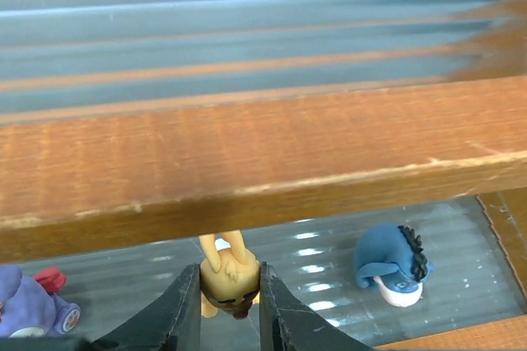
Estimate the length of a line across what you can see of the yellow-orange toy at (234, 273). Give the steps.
True size ≈ 2.2 cm
Edge pixels: (200, 275), (259, 273)
Apparent size = √((259 - 200)² + (275 - 273)²) = 59 px
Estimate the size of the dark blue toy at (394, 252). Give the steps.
True size ≈ 3.1 cm
Edge pixels: (381, 289), (404, 227)
Apparent size = √((404 - 381)² + (289 - 227)²) = 66 px
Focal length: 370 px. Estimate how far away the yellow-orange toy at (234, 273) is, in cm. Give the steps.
Distance from the camera = focal length × true size / apparent size = 370 × 2.2 / 59 = 13.8 cm
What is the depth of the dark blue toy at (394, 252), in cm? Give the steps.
Distance from the camera = focal length × true size / apparent size = 370 × 3.1 / 66 = 17.4 cm
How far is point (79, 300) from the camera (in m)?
0.20
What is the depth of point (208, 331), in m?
0.19
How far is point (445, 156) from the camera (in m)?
0.06
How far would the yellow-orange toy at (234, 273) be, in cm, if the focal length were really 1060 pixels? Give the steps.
Distance from the camera = focal length × true size / apparent size = 1060 × 2.2 / 59 = 39.5 cm
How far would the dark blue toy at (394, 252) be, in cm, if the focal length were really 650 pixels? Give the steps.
Distance from the camera = focal length × true size / apparent size = 650 × 3.1 / 66 = 30.5 cm
